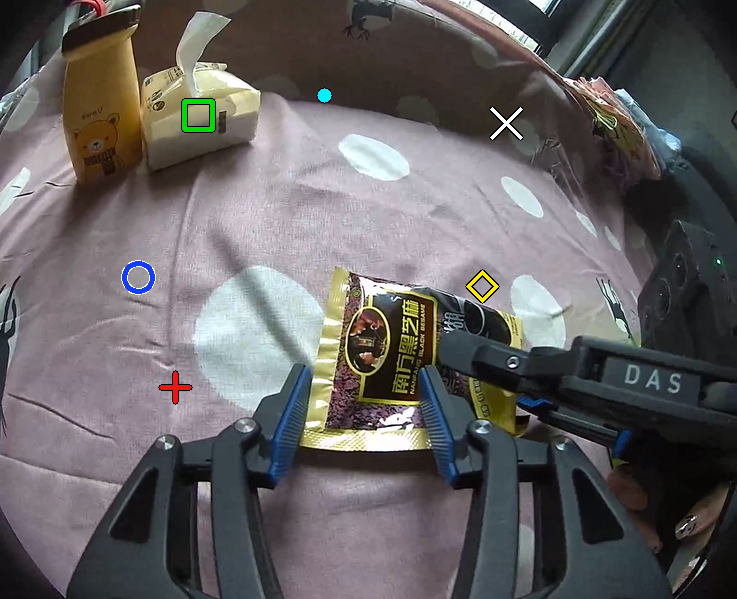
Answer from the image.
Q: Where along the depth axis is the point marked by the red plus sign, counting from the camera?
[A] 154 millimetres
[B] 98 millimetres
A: B
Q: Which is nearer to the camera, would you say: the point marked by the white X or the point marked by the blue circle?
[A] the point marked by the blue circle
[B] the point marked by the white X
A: A
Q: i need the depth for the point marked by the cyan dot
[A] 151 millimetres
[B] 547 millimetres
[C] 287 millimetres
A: C
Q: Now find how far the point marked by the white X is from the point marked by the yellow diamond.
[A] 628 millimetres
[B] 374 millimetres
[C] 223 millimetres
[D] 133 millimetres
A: B
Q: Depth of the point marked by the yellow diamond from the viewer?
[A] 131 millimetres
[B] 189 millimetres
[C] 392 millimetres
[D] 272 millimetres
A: B
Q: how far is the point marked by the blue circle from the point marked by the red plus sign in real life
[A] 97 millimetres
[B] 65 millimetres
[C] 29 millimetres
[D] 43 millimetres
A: B
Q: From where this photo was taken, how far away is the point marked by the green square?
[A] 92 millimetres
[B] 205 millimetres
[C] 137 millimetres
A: C
